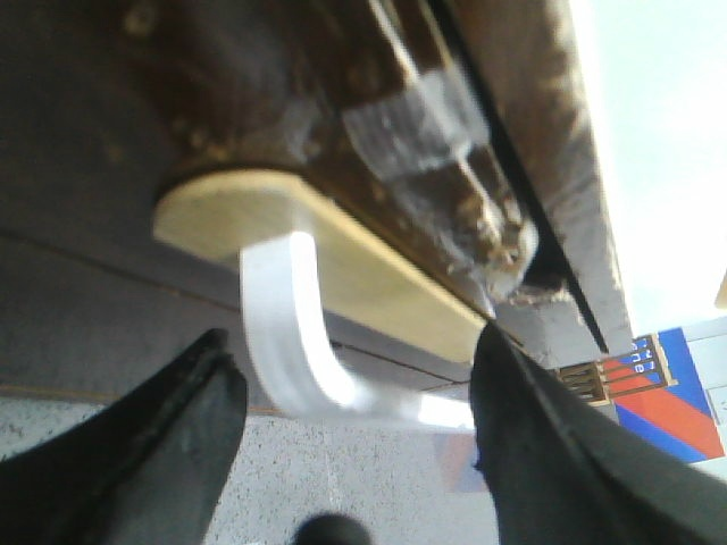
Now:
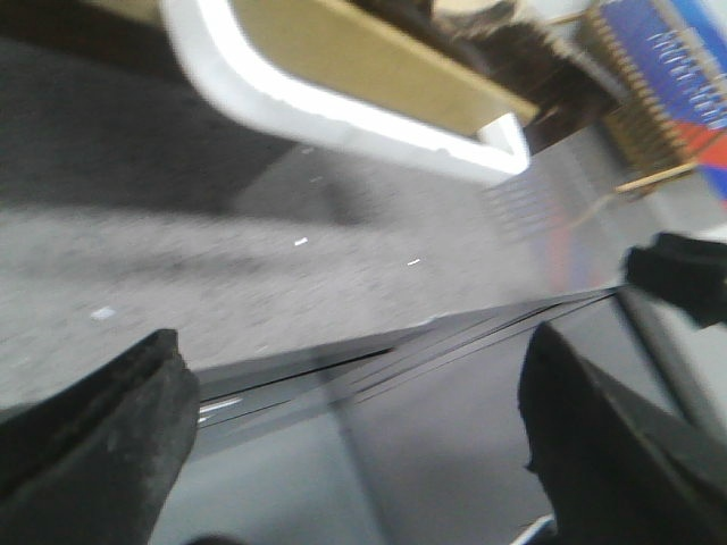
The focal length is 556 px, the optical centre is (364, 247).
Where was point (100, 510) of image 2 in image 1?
on the gripper
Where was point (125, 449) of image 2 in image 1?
on the gripper
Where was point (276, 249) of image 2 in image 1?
out of view
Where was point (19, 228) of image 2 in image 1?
out of view
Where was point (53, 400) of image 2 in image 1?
on the gripper
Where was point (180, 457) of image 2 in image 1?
on the gripper
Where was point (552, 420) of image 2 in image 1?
on the gripper
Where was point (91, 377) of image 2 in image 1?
on the gripper
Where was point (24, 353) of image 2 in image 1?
out of view
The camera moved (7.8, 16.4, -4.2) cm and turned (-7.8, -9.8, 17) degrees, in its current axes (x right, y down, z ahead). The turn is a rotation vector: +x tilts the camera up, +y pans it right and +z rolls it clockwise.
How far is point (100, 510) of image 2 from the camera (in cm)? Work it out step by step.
Same point in image 1: it moves with the camera, so can't triangulate
Depth ≈ 7.7 cm
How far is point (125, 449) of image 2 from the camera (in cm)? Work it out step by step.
Same point in image 1: it moves with the camera, so can't triangulate
Depth ≈ 8.2 cm
